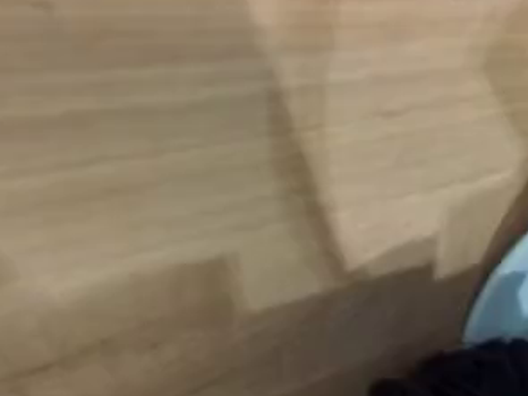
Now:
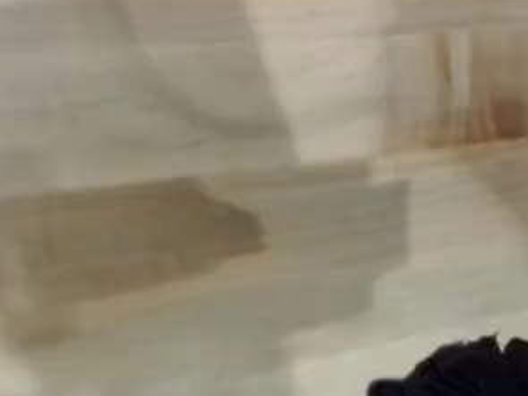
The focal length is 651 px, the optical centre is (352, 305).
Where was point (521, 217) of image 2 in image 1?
out of view
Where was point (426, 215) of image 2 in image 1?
hidden
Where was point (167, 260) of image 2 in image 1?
out of view
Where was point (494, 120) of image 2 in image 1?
out of view
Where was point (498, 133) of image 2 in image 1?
out of view
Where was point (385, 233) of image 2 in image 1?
out of view
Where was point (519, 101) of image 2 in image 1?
out of view
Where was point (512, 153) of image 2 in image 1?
out of view
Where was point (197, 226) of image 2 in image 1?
out of view
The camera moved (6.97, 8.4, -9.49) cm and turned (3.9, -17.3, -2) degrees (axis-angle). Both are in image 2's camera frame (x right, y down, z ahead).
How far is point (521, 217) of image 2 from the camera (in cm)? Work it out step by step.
Match in image 1: out of view, so can't triangulate
Depth by eye ≈ 31.5 cm
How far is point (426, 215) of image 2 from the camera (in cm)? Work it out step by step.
Match in image 1: hidden, so can't triangulate
Depth by eye ≈ 29.1 cm
